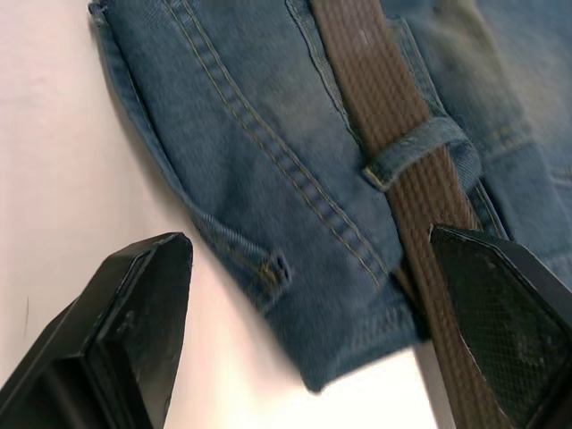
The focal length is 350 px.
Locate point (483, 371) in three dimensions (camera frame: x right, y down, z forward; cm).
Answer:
(4.5, 3.6, 7.8)

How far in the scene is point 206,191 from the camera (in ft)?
0.49

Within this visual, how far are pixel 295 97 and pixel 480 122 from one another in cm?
9.3

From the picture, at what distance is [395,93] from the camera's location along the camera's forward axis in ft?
0.54

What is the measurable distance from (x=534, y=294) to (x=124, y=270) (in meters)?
0.08

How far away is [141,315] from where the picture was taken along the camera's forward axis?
0.219ft

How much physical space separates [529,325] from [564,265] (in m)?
0.13

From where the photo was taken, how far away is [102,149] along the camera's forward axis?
152mm

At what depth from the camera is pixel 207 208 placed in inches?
5.90

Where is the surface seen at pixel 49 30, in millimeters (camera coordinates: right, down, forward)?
(-104, -80, 155)

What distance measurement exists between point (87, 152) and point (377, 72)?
13.7 centimetres

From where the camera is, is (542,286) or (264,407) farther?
(264,407)

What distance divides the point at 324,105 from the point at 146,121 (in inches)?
3.22

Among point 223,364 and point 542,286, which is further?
point 223,364

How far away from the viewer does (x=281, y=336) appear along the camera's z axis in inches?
5.84

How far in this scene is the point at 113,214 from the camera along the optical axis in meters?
0.15

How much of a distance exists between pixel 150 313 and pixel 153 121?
4.26 inches

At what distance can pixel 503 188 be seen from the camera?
168 millimetres

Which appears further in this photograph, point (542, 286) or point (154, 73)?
point (154, 73)

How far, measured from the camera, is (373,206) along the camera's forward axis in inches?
6.13

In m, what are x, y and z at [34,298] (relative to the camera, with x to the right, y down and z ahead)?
(-0.099, 0.035, 0.137)
